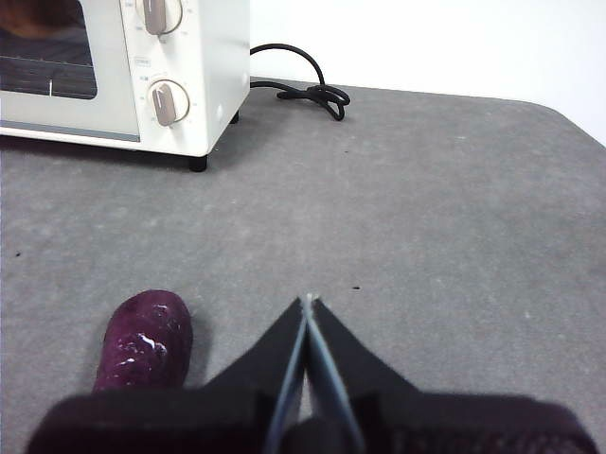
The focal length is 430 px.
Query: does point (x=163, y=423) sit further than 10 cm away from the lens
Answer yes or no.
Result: no
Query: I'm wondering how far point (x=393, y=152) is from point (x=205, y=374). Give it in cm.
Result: About 37.4 cm, straight-line.
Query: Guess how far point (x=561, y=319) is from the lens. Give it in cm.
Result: 30.9 cm or so.
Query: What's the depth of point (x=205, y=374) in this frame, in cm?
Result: Roughly 24.4 cm.
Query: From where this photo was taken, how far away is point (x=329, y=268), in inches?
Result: 13.1 in, roughly.
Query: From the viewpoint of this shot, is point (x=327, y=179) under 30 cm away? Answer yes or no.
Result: no
